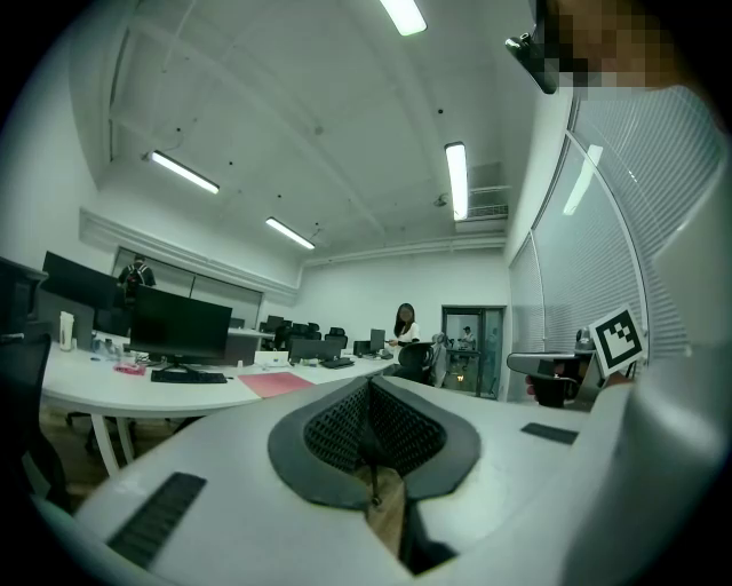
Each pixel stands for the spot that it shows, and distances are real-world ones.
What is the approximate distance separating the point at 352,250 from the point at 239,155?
3034 mm

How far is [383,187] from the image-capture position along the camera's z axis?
2663 mm

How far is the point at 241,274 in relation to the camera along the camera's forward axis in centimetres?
327.1

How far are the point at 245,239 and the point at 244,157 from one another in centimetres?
206.1

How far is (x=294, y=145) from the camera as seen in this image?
1882 millimetres

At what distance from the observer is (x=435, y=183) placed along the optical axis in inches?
96.15

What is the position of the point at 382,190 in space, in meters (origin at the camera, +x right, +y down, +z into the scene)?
(0.269, -1.760, 2.738)

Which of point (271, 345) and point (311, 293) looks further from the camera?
point (311, 293)

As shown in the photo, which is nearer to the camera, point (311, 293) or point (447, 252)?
point (447, 252)

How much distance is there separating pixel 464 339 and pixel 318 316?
3.410 meters

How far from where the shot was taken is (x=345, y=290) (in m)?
4.163

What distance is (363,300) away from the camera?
390.0 centimetres

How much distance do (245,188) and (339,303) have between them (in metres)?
3.145

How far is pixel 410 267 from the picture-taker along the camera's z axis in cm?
359.2

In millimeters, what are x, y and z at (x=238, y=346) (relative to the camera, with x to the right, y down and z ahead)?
(-998, 422, 1131)

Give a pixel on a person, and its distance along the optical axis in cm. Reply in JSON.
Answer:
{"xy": [405, 330], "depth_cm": 215.4}

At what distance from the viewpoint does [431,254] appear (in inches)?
135.06

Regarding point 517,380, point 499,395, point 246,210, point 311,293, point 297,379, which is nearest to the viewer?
point 297,379
